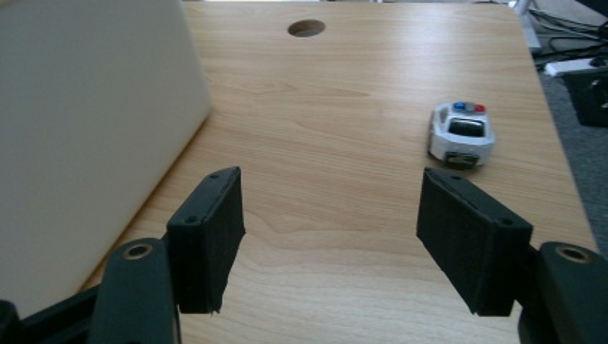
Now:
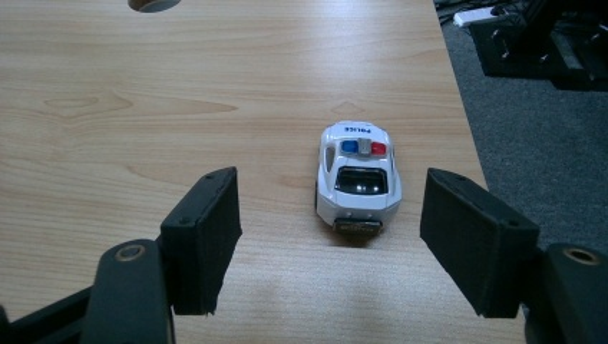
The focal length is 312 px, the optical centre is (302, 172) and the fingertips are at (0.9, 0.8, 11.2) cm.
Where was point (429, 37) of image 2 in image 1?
[518, 58]
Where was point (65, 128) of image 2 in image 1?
[254, 99]
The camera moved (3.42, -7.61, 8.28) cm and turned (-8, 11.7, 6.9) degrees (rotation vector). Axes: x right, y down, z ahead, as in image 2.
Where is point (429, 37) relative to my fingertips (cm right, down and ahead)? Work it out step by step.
Same point in image 1: (518, 58)
Lens distortion: small
Without the rotation = (518, 58) rotated by (8, -11.7, -6.9) degrees = (428, 0)
Disparity in y = 0 - 37 = -37 px
Pixels from centre = 0 - 172 = -172 px
Depth = (focal length * move down - pixels from centre * move ahead) / disparity = (312 * (-7.61) - (-172) * 8.28) / (-37) = (-2374.32 - (-1424.16)) / (-37) = -950.16 / (-37) = 25.7 cm
Right of the camera = (x - centre x) * depth / focal length = (429 - 302) * 25.7 / 312 = 10.5 cm
Down from the camera = (y - centre y) * depth / focal length = (37 - 172) * 25.7 / 312 = -11.1 cm
Offset = (right, down, depth) - fingertips = (10.5, -11.1, 25.7) - (0.9, 0.8, 11.2) = (9.6, -11.9, 14.5) cm
Between the fingers? no
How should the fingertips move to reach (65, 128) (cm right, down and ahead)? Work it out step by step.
Same point in image 1: (254, 99)
Lens distortion: small
Without the rotation = (254, 99) rotated by (8, -11.7, -6.9) degrees = (170, 56)
Disparity in x = 170 - 65 = 105 px
Pixels from centre = 170 - 302 = -132 px
Depth = (focal length * move right - pixels from centre * move ahead) / disparity = (312 * 3.42 - (-132) * 8.28) / 105 = (1067.04 - (-1092.96)) / 105 = 2160 / 105 = 20.6 cm
Right of the camera ~ -15.9 cm
Down from the camera ~ -3.0 cm
Offset = (right, down, depth) - fingertips = (-15.9, -3.0, 20.6) - (0.9, 0.8, 11.2) = (-16.8, -3.8, 9.4) cm
Between the fingers? no
